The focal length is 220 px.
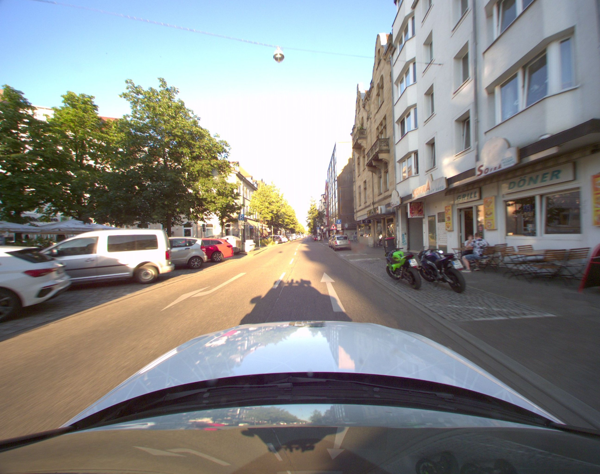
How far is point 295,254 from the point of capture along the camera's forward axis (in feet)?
63.3

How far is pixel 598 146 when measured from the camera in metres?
5.23

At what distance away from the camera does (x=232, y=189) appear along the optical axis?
15.7 metres

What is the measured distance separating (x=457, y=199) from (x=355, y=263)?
564 centimetres

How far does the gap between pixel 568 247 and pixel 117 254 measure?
42.7 ft

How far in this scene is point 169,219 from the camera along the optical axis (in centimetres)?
1560

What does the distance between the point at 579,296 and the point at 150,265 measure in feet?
37.2

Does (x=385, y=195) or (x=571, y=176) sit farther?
(x=385, y=195)

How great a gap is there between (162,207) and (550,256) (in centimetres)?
1654

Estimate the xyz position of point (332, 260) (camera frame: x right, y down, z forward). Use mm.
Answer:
(1765, 1543, 14150)

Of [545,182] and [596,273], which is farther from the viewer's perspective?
[545,182]

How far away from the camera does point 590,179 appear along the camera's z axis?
5367mm

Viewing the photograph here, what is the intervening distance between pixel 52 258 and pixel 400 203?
15048mm

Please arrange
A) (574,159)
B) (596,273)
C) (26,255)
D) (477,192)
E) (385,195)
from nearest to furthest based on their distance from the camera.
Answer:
1. (26,255)
2. (596,273)
3. (574,159)
4. (477,192)
5. (385,195)

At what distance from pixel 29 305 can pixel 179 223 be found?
15181 millimetres

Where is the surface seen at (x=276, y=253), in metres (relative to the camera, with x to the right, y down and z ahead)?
(-2.61, 1.61, 20.96)

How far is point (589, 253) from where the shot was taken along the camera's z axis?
185 inches

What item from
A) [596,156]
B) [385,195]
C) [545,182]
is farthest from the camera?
[385,195]

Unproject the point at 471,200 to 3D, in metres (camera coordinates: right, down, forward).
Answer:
(7.18, -1.48, 9.62)

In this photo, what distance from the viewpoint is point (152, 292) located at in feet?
21.2

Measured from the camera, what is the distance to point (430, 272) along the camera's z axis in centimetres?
654

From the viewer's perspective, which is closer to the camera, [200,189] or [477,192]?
[477,192]

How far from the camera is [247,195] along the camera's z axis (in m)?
48.2
